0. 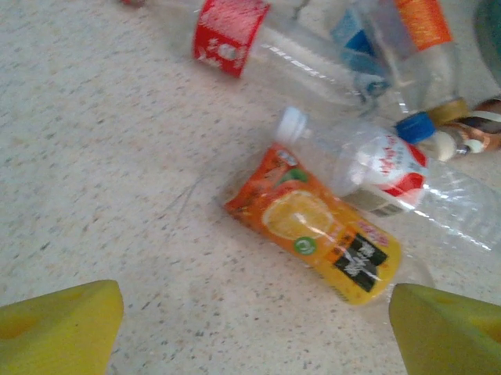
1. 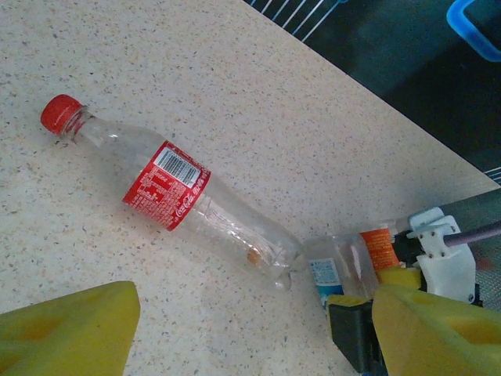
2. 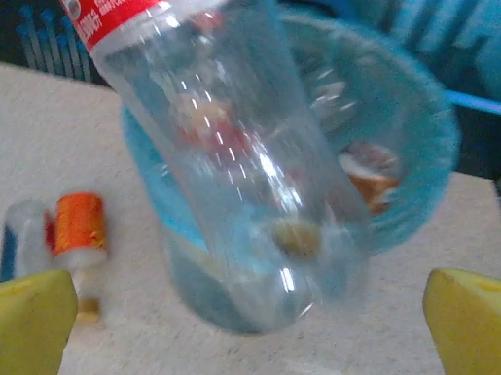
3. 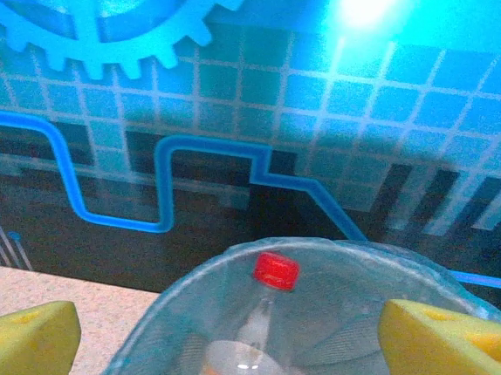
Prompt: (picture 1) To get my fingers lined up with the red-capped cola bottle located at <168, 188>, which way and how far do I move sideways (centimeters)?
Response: left: 6.5

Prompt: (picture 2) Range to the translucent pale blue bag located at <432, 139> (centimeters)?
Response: 30.1

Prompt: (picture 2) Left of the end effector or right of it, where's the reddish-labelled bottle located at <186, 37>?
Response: left

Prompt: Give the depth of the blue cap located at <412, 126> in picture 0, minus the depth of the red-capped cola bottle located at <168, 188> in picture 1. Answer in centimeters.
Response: 5.6

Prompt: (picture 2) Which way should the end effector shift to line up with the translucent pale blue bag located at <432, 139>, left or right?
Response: right

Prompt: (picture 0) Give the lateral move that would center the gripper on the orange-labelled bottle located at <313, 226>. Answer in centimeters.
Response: right: 3.8

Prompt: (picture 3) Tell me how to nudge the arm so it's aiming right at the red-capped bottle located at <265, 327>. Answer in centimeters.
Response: right: 2.8, down: 12.2

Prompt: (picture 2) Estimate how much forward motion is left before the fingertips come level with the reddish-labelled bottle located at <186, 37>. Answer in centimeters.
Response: 4.3

